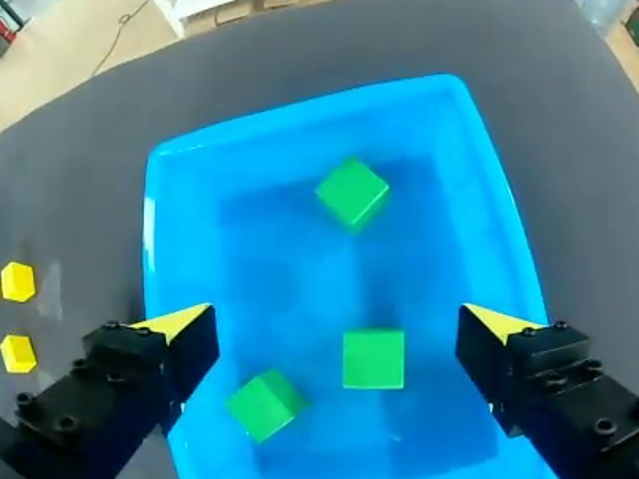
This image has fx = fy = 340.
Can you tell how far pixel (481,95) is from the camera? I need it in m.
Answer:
0.210
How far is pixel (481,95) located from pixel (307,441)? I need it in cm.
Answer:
26.8
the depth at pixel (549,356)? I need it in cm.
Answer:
6.2
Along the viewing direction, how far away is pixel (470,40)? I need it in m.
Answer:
0.223
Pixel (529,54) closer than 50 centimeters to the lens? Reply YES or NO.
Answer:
YES
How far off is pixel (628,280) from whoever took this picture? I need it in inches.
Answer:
6.3
